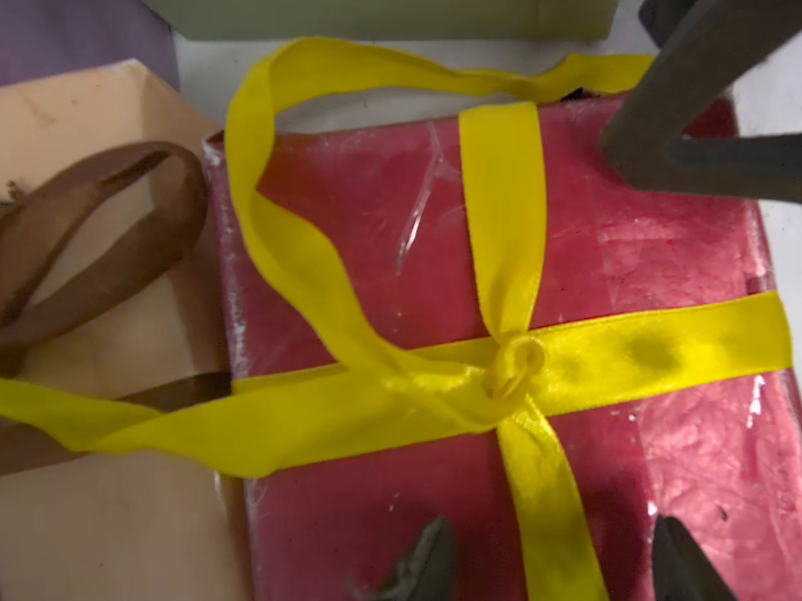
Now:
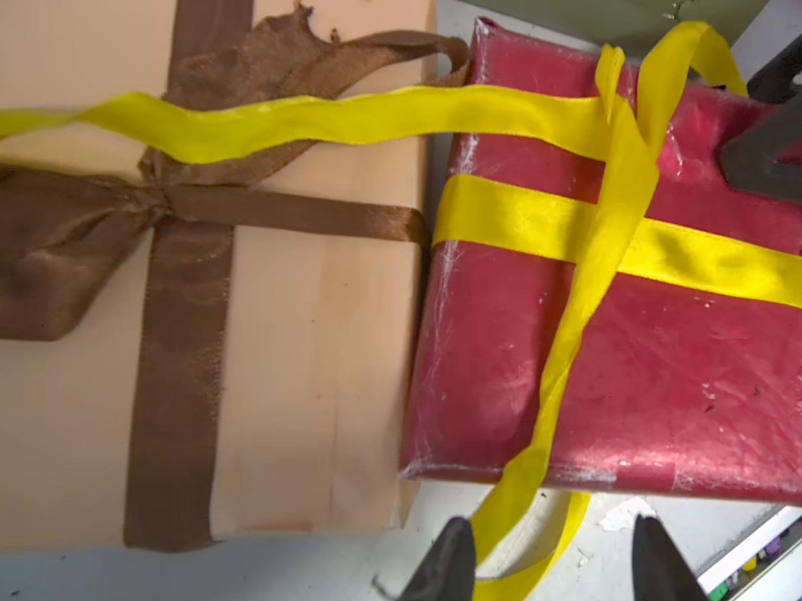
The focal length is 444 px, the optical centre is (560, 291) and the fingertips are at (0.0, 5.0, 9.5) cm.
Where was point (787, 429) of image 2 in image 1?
[772, 544]
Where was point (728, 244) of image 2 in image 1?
[640, 321]
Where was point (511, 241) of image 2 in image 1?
[328, 448]
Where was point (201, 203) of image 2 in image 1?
out of view
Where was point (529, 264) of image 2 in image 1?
[361, 467]
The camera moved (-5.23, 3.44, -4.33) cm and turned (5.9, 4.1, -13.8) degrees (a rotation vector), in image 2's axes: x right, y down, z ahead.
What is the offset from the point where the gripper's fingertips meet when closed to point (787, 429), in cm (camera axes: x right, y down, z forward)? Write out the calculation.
Same point in image 1: (772, 544)
Lens distortion: small
Corrected for the turn = (772, 544) rotated by (-5.9, -4.1, 13.8) degrees = (674, 643)
Parallax in y = 643 − 429 = 214 px
Pixels from centre = 643 − 291 = 352 px
Depth = (focal length × move down − pixels from centre × move ahead) / parallax = (444 × 3.44 − 352 × (-4.33)) / 214 = (1527.36 − (-1524.16)) / 214 = 3051.52 / 214 = 14.3 cm
Right of the camera ≈ 7.3 cm
Down from the camera ≈ 4.2 cm
Offset = (right, down, depth) − fingertips = (7.3, 4.2, 14.3) − (0.0, 5.0, 9.5) = (7.3, -0.8, 4.8) cm
Between the fingers? no
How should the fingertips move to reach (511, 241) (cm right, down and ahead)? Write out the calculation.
Same point in image 1: (328, 448)
Lens distortion: small
Corrected for the turn = (328, 448) rotated by (-5.9, -4.1, 13.8) degrees = (237, 439)
Parallax in x = 237 − 511 = -274 px
Pixels from centre = 237 − 560 = -323 px
Depth = (focal length × move right − pixels from centre × move ahead) / parallax = (444 × (-5.23) − (-323) × (-4.33)) / (-274) = (-2322.12 − 1398.59) / (-274) = -3720.71 / (-274) = 13.6 cm
Right of the camera = (x − centre x) × depth / focal length = (511 − 560) × 13.6 / 444 = -1.5 cm
Down from the camera = (y − centre y) × depth / focal length = (241 − 291) × 13.6 / 444 = -1.5 cm
Offset = (right, down, depth) − fingertips = (-1.5, -1.5, 13.6) − (0.0, 5.0, 9.5) = (-1.5, -6.5, 4.1) cm
Between the fingers? no
